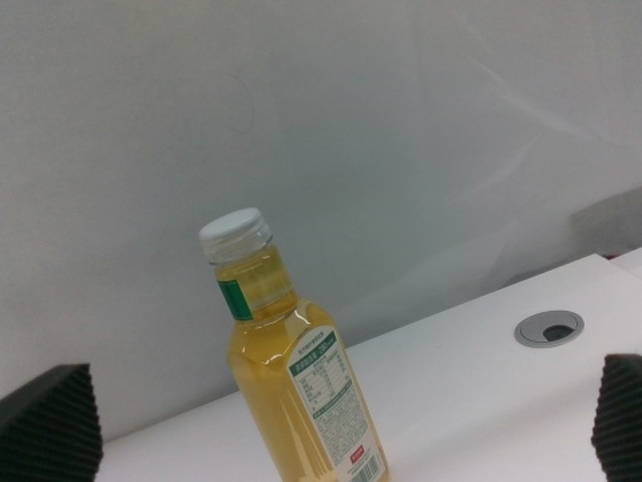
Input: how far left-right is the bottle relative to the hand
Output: 1.1 inches to the left
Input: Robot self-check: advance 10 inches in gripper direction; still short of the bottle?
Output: no
